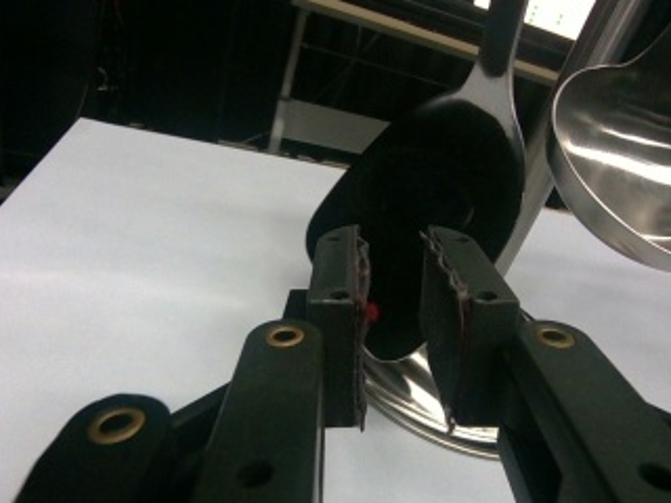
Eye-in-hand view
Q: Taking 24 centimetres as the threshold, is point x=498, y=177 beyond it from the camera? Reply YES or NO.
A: NO
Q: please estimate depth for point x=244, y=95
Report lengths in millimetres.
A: 1565 millimetres
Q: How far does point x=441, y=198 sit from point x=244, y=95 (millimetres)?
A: 1548 millimetres
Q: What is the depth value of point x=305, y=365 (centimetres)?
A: 6.4 centimetres
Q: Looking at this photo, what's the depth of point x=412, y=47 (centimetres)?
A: 157.6 centimetres
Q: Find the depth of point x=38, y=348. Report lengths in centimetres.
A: 17.3 centimetres
